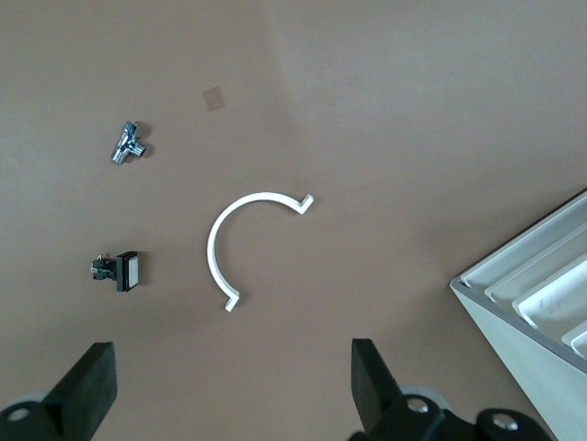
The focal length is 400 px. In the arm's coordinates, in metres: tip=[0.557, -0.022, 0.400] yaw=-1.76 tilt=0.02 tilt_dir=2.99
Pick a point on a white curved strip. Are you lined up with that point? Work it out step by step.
White curved strip: pixel (214, 239)
Where the gripper would land: (252, 209)
Gap right in the image ≈ -0.054 m
Gap up in the image ≈ -0.038 m
Image right, in the arm's axes = (cos(yaw), sin(yaw)) = (cos(-1.76), sin(-1.76)) = (-0.188, -0.982)
Image up, in the arm's axes = (-sin(yaw), cos(yaw)) = (0.982, -0.188)
Move = gap right * image right + gap up * image up = -0.054 * (-0.188, -0.982) + (-0.038) * (0.982, -0.188) = (-0.027, 0.060) m
Target = tip + move = (0.557, -0.022) + (-0.027, 0.060) = (0.530, 0.038) m
Length of the move = sqrt((-0.027)^2 + 0.060^2) = 0.066 m
Lined up (within 0.02 m)? 0.066 >= 0.02, so no
